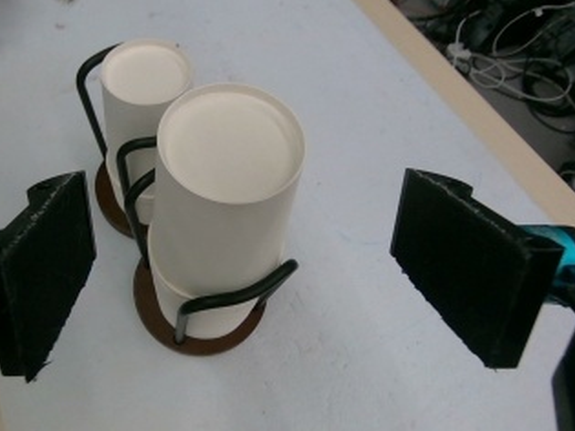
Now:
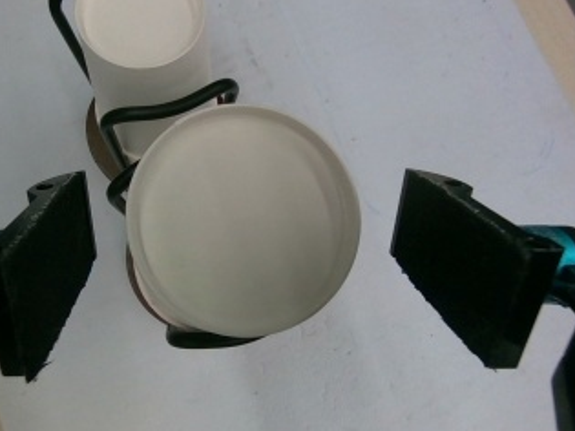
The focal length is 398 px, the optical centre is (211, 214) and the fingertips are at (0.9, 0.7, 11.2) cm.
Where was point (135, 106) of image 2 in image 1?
[143, 137]
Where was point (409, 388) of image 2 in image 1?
[408, 395]
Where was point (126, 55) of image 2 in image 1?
[138, 97]
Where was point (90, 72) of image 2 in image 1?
[104, 132]
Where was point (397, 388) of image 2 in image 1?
[395, 395]
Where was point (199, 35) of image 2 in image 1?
[189, 84]
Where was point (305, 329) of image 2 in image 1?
[301, 346]
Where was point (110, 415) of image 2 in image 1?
out of view
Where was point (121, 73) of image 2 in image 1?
[134, 111]
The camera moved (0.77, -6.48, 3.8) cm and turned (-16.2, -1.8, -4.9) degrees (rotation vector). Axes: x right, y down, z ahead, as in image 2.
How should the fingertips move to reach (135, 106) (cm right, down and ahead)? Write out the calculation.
Same point in image 1: (143, 137)
Lens distortion: small
With the camera's turn undone = (143, 137) rotated by (16.2, 1.8, 4.9) degrees = (162, 5)
Parallax in y = 5 - 106 = -101 px
Pixels from centre = 5 - 214 = -209 px
Depth = (focal length * move down - pixels from centre * move ahead) / parallax = (398 * (-6.48) - (-209) * 3.8) / (-101) = (-2579.04 - (-794.2)) / (-101) = -1784.84 / (-101) = 17.7 cm
Right of the camera = (x - centre x) * depth / focal length = (135 - 211) * 17.7 / 398 = -3.4 cm
Down from the camera = (y - centre y) * depth / focal length = (106 - 214) * 17.7 / 398 = -4.8 cm
From the fingertips = (right, down, depth) - fingertips = (-3.4, -4.8, 17.7) - (0.9, 0.7, 11.2) = (-4.3, -5.5, 6.5) cm
Is that point where the fingertips would close? no
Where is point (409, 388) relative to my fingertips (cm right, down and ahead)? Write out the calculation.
Same point in image 1: (408, 395)
Lens distortion: small
With the camera's turn undone = (408, 395) rotated by (16.2, 1.8, 4.9) degrees = (395, 288)
Parallax in y = 288 - 388 = -100 px
Pixels from centre = 288 - 214 = 74 px
Depth = (focal length * move down - pixels from centre * move ahead) / parallax = (398 * (-6.48) - 74 * 3.8) / (-100) = (-2579.04 - 281.2) / (-100) = -2860.24 / (-100) = 28.6 cm
Right of the camera: about 14.4 cm
Down from the camera: about 12.6 cm
From the fingertips = (right, down, depth) - fingertips = (14.4, 12.6, 28.6) - (0.9, 0.7, 11.2) = (13.5, 11.9, 17.4) cm
Is that point where the fingertips would close? no
